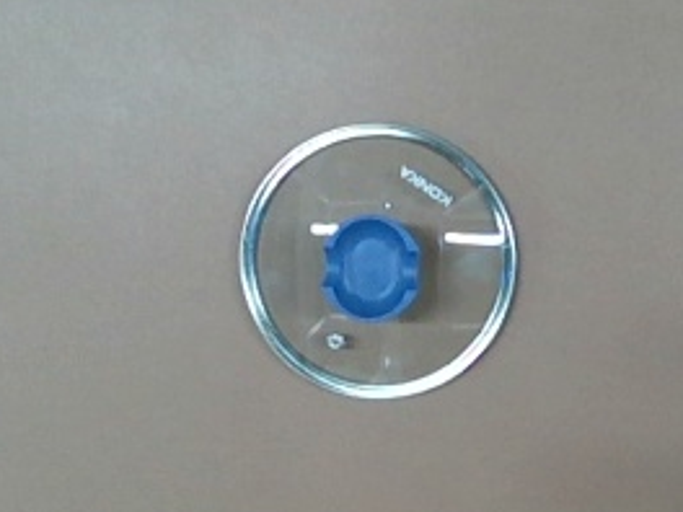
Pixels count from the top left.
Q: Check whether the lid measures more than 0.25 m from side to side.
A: no
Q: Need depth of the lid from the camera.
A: 0.578 m
